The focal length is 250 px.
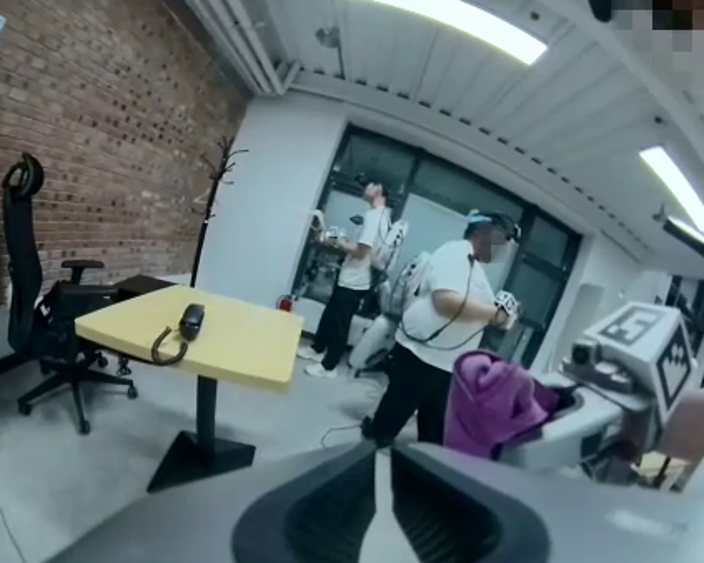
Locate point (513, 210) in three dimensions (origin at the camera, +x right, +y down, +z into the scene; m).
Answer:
(2.058, -0.983, 2.878)

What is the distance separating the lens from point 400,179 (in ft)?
9.700

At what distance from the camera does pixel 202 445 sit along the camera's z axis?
33.59 inches

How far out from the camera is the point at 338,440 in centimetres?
139.6

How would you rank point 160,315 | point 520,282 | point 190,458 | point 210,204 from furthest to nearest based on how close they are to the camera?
1. point 520,282
2. point 210,204
3. point 190,458
4. point 160,315

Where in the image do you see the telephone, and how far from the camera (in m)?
(192,318), 0.591 m

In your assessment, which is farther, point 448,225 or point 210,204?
point 448,225

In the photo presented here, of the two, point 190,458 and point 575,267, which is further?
point 575,267

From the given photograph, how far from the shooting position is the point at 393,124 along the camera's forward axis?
2.577m

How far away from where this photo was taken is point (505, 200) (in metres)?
2.873

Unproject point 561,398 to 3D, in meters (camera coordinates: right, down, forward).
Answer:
(0.174, 0.093, 0.151)

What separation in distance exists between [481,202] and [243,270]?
3.008m

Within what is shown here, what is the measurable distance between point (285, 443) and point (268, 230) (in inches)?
88.99

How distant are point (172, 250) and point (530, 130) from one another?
3719 millimetres

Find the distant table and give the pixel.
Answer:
[242, 347]

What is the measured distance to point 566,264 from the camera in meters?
2.813

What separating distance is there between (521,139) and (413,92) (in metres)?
1.226

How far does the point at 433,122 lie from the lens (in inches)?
97.15

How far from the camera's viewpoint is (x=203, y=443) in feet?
2.794
